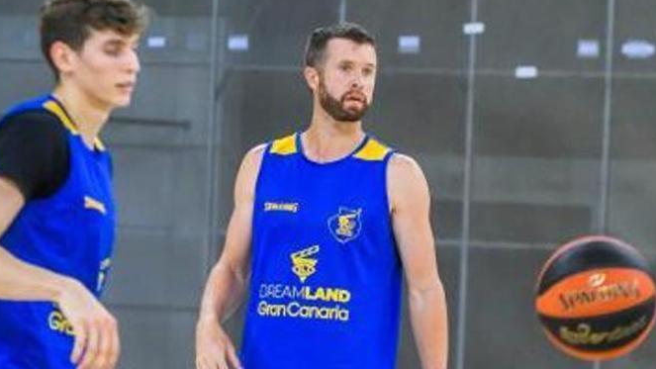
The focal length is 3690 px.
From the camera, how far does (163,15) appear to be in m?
31.9

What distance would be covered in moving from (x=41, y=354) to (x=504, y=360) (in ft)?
74.5

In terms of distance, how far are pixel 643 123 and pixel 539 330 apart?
195 cm

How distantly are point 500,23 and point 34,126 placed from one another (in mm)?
23232

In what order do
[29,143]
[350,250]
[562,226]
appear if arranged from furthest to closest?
[562,226] → [350,250] → [29,143]

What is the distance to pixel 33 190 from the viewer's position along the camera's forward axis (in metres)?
8.15

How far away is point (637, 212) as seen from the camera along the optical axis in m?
30.9

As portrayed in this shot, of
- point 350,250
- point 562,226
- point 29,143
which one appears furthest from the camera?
point 562,226

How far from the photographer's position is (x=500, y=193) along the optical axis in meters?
31.1

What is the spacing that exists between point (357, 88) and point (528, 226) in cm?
1902

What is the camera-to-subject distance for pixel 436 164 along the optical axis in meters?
31.2

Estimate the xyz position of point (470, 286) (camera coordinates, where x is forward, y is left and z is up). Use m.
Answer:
(31.03, -1.20, -0.86)

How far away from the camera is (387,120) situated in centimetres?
3128

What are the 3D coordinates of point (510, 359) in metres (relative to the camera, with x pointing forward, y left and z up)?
(31.03, -1.53, -1.47)

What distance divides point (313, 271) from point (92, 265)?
3236 millimetres

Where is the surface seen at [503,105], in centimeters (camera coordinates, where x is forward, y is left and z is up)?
(3119, -148, 67)

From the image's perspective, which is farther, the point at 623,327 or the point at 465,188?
the point at 465,188

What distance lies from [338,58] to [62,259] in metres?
3.77

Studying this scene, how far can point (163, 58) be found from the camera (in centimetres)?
3186

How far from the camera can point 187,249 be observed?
104 ft

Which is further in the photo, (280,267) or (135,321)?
(135,321)

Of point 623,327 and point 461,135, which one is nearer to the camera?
point 623,327

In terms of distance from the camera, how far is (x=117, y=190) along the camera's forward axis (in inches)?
1256
